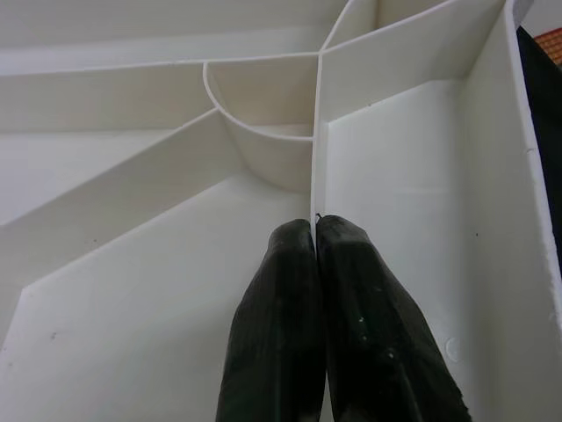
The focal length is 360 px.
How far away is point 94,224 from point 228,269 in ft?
0.19

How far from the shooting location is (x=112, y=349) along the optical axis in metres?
0.13

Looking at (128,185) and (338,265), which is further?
(128,185)

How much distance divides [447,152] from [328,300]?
3.14 inches

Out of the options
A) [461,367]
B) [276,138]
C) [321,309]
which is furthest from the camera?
[276,138]

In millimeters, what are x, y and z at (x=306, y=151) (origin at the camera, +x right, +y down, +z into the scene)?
(7, -19, 116)

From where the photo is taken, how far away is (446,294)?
3.72 inches

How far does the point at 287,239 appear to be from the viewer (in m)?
0.08

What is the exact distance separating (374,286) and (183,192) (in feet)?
0.31

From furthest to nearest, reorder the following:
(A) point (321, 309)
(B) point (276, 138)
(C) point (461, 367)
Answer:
1. (B) point (276, 138)
2. (C) point (461, 367)
3. (A) point (321, 309)

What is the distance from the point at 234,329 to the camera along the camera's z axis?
67mm

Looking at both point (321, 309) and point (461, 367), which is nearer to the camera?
point (321, 309)

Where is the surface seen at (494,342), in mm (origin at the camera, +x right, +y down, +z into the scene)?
(52, 33, 87)

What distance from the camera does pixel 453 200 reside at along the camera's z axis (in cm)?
11.3

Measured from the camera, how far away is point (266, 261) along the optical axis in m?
0.08

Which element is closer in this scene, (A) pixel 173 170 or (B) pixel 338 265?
(B) pixel 338 265

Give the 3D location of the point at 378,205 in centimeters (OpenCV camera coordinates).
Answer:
(3.1, -0.1, 11.8)

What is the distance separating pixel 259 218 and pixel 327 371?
7.3cm

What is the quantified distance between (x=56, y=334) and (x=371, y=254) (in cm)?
12.8

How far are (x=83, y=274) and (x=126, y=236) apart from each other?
22mm

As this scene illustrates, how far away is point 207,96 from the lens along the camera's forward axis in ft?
0.45

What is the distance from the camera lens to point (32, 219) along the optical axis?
0.14m

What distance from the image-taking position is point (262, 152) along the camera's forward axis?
0.12 m
